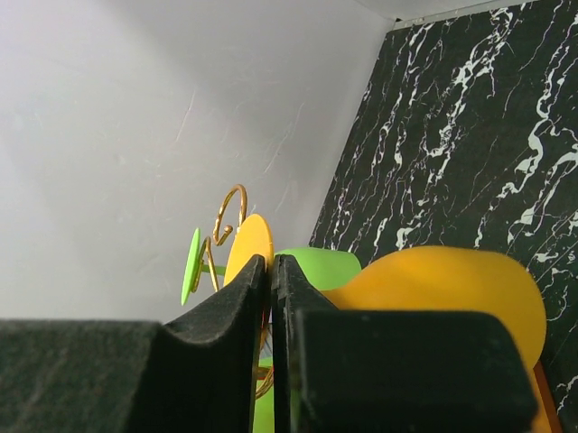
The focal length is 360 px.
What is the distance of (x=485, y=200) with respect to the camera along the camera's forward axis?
44.1 centimetres

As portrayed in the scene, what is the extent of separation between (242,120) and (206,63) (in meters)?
0.12

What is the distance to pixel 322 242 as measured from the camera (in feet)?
2.47

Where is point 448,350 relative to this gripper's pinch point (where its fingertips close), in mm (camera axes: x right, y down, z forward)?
(22, -5, -117)

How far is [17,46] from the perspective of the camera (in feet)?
1.74

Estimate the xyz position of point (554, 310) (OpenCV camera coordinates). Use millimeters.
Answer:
(264, 91, 350)

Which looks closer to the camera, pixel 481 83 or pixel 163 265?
pixel 481 83

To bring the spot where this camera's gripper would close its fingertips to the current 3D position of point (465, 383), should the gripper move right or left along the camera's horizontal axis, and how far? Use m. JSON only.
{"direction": "right", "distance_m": 0.023}

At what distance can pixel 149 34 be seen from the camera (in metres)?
0.58

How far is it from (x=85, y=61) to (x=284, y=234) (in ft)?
1.62

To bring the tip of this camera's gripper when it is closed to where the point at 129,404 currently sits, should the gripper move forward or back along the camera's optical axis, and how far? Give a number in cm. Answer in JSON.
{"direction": "back", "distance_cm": 11.8}

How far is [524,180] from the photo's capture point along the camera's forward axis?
1.325 ft

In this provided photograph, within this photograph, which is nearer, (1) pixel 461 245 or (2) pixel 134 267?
(1) pixel 461 245

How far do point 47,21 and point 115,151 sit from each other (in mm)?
210

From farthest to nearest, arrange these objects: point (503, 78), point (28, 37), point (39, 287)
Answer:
point (39, 287), point (28, 37), point (503, 78)

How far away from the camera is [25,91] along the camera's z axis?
0.55 metres

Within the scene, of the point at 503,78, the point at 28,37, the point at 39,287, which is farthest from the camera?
the point at 39,287

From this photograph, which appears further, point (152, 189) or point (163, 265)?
point (163, 265)

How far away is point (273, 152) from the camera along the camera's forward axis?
2.411ft

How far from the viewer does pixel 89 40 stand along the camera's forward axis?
1.833 ft

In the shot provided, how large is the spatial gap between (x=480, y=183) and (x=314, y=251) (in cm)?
24.6

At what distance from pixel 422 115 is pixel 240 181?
36.5 cm

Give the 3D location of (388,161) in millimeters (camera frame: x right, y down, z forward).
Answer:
(173, -101, 620)

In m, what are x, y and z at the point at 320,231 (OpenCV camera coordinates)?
(0.066, 0.025, 0.770)

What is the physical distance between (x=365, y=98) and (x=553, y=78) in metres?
0.37

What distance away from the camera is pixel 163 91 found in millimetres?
623

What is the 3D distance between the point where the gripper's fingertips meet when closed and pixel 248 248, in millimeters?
37
